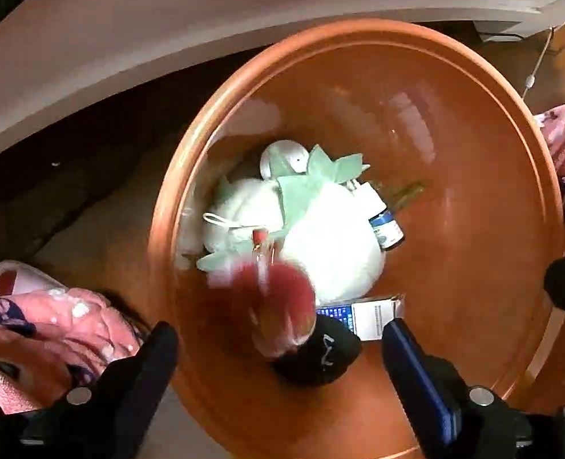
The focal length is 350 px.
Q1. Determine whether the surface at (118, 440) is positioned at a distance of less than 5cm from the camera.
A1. nope

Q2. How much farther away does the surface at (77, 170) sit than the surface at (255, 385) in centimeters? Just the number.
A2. 14.3

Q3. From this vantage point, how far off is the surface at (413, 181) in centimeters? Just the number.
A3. 29.0

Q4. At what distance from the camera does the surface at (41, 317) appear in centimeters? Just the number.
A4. 21.2

